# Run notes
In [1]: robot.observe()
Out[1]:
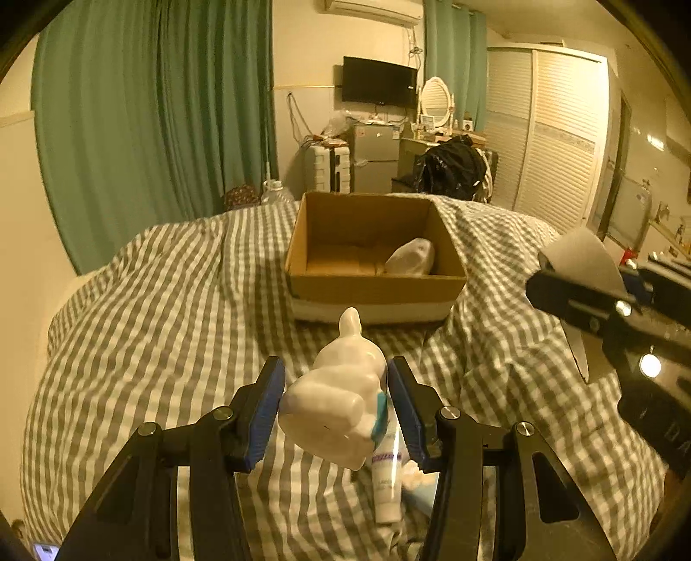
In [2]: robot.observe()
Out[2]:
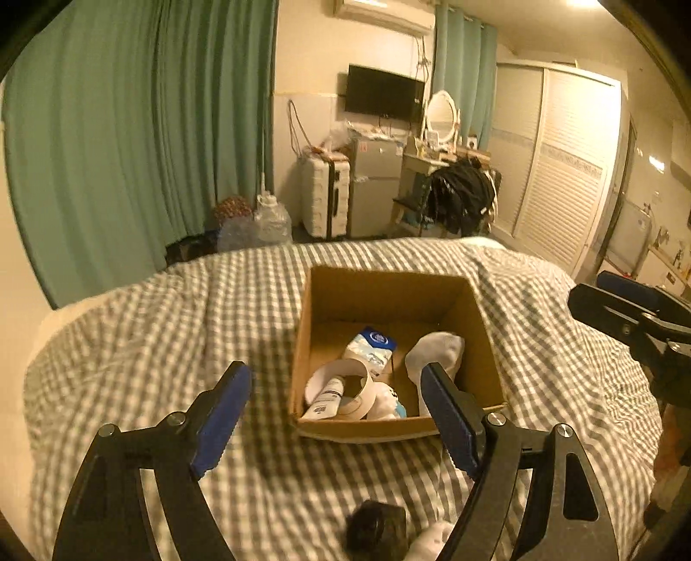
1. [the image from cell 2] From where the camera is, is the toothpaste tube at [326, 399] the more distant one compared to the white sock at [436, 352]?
no
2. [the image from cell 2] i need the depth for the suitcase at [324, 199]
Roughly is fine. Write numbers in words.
sixty-nine inches
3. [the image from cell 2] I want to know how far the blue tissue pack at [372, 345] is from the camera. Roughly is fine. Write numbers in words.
thirteen inches
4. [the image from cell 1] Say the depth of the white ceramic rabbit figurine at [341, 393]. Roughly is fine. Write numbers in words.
four inches
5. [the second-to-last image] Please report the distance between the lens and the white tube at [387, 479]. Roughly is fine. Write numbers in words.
seven inches
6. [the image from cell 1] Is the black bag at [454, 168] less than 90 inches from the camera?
yes
